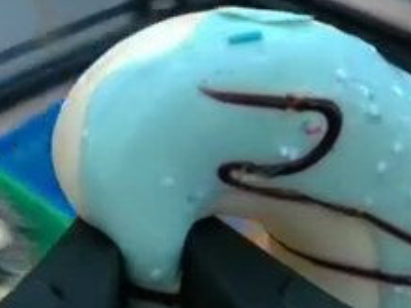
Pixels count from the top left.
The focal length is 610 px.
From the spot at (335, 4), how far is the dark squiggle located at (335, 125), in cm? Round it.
Approx. 63 cm
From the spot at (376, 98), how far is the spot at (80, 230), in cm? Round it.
Approx. 5 cm
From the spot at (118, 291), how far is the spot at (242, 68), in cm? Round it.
Approx. 4 cm
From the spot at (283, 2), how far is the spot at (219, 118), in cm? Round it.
Approx. 62 cm
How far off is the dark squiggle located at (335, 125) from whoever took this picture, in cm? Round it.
Approx. 10 cm
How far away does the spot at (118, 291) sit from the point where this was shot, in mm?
Approx. 76 mm
